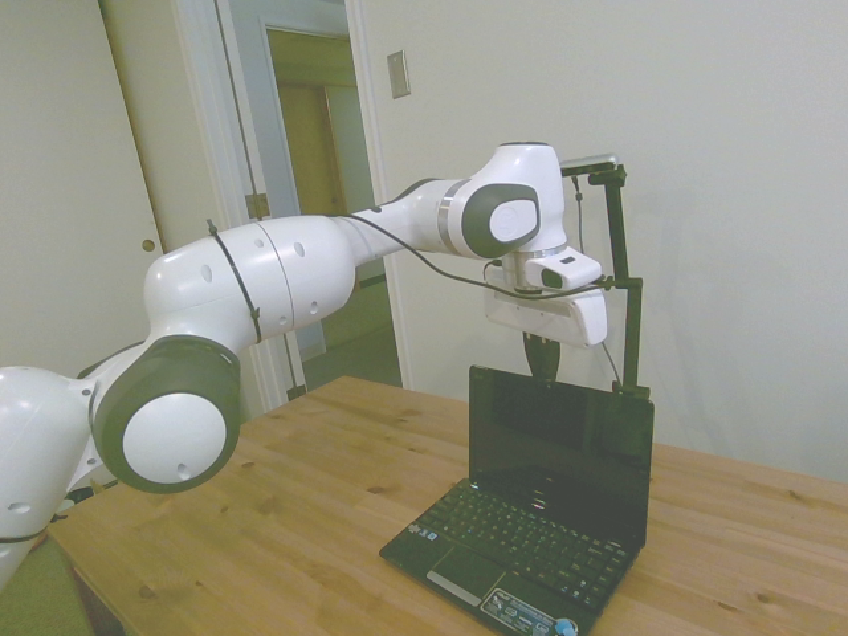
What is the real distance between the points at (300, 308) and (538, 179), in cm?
32.8
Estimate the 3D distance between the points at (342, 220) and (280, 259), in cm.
13.9
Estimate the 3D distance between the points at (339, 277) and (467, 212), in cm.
17.3
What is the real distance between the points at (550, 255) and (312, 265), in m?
0.319
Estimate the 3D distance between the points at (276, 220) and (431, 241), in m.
0.225
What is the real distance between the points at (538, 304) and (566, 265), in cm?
7.6
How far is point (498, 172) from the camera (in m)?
0.604
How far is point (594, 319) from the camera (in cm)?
63.8
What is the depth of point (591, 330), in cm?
63.8
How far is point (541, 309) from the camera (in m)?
0.695
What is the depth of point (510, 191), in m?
0.587
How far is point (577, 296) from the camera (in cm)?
63.0
